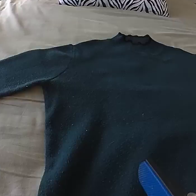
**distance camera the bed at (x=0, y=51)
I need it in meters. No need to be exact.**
Close to 0.41 m.

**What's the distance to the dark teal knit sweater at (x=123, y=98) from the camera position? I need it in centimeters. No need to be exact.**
About 32 cm.

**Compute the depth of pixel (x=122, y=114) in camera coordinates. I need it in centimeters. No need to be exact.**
Maybe 29 cm.

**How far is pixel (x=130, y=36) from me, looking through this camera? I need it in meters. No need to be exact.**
It's about 0.50 m away.

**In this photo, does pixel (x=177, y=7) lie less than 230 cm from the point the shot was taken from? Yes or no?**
yes

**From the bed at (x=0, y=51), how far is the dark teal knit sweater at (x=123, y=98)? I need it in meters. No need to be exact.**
approx 0.36 m

